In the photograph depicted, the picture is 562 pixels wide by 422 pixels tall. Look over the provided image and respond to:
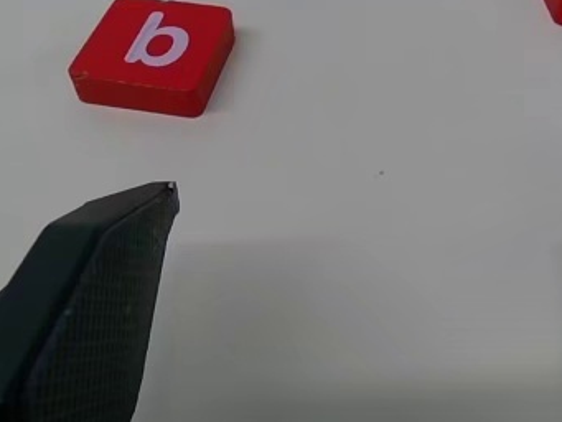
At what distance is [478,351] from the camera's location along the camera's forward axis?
115 mm

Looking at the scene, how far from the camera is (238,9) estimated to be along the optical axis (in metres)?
0.177

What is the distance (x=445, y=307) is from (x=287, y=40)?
84 millimetres

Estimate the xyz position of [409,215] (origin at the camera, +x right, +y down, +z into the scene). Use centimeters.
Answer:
(2.6, 0.1, 13.4)

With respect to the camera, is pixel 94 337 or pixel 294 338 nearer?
pixel 94 337

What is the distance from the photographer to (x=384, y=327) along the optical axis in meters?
0.118

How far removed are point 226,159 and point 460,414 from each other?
0.071 m

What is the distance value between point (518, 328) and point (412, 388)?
0.022m

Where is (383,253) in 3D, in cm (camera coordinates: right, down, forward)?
(2.0, 0.8, 12.8)

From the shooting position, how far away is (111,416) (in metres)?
0.079

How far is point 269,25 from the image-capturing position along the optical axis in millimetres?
173

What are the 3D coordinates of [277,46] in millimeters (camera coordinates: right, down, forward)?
(-1, -43, 168)

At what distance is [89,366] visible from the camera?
73 mm

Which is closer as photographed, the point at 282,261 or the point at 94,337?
the point at 94,337

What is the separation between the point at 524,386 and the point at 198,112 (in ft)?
0.296

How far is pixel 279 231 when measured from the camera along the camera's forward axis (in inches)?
5.16

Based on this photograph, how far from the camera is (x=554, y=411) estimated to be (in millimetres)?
106

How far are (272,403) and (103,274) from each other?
4.3 centimetres

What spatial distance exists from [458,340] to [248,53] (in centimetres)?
9.0

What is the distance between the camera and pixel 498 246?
0.415 ft
